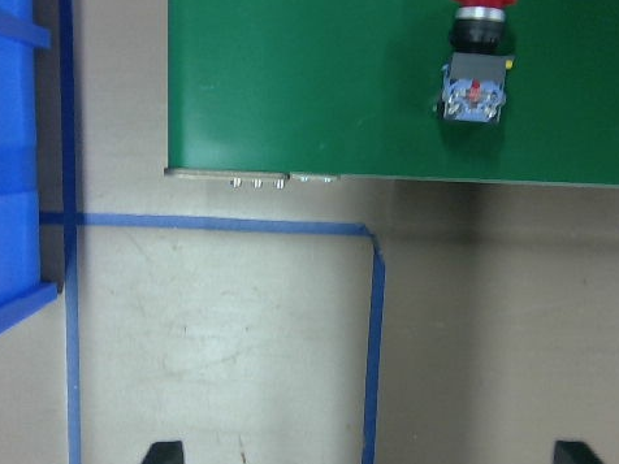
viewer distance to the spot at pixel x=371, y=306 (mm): 474
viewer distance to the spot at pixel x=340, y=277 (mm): 470
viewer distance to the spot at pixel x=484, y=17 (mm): 363
